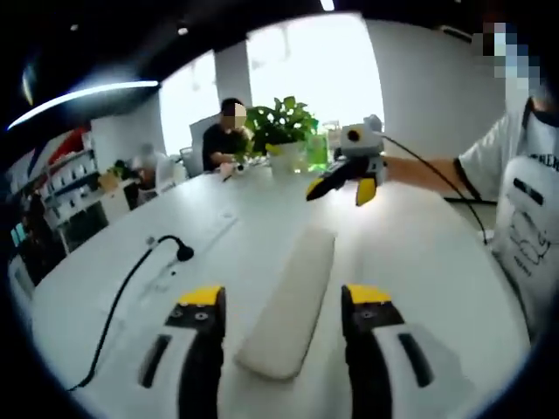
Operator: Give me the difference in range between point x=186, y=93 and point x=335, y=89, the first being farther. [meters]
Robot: 0.64
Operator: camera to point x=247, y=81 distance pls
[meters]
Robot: 2.22
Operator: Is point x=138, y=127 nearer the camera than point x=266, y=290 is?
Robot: nope
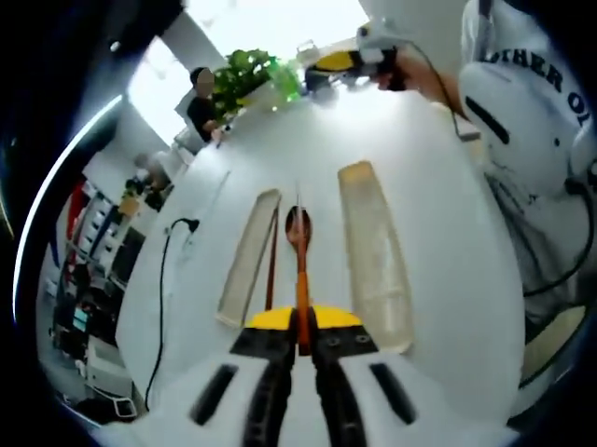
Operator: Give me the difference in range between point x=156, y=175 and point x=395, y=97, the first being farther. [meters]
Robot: 1.66
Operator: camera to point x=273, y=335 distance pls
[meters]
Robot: 0.08
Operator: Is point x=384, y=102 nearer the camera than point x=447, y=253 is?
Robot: nope
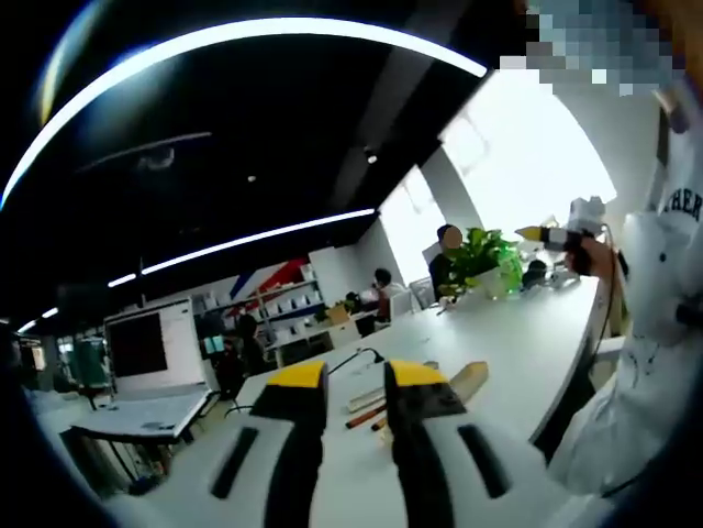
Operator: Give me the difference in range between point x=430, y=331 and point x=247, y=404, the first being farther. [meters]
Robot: 0.30
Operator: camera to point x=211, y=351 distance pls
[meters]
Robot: 3.14
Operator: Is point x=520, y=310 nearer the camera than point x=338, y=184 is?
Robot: yep
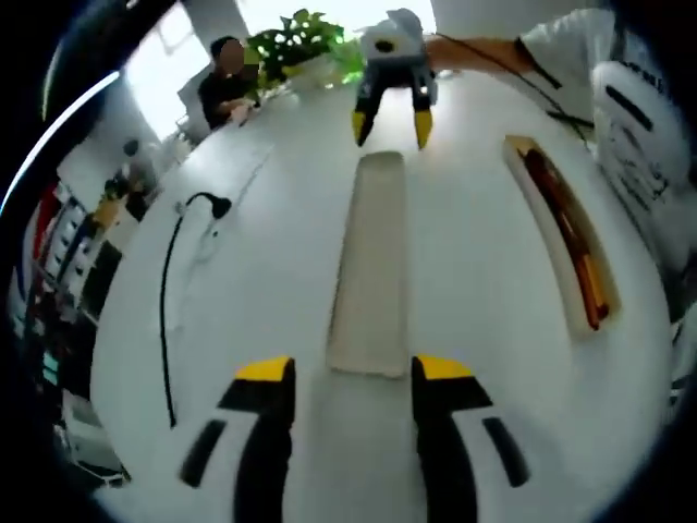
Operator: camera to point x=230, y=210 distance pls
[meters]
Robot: 0.30
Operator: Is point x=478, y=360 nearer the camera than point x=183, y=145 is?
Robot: yep
